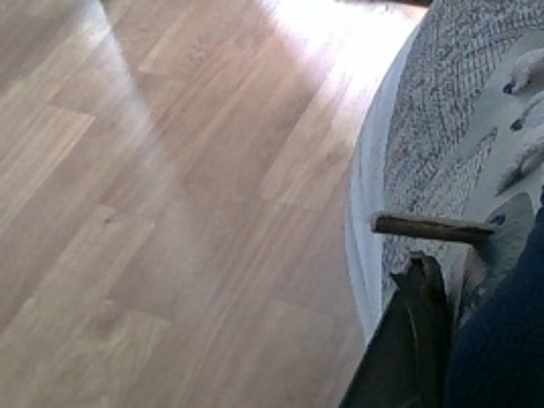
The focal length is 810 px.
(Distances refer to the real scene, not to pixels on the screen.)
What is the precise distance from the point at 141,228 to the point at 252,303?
0.218 m

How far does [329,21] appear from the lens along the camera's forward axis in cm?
125.0

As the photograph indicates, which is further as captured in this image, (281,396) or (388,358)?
(281,396)

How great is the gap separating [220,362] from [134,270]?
19.3 centimetres

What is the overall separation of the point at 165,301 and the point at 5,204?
356 mm

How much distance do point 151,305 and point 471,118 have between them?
3.073ft

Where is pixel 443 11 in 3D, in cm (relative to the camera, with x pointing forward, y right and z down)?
(16.3, 3.6, -4.0)

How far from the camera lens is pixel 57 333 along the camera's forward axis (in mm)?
1068

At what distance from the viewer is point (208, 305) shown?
1.011 metres

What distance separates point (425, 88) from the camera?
14.7cm

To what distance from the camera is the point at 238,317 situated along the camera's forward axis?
0.984 meters

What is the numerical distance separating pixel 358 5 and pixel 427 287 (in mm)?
1212

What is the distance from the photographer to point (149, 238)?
1.106 metres

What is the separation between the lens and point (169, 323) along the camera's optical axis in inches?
40.00

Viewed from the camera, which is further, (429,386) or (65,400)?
(65,400)

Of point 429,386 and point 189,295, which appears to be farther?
point 189,295

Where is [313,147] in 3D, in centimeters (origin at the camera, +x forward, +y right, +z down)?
(109.5, 5.7, -7.7)

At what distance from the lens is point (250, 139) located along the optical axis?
1149 millimetres

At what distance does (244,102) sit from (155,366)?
1.335 feet

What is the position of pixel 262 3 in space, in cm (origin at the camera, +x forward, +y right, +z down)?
(133.9, -1.5, -33.6)

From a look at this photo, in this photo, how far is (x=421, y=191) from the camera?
130mm
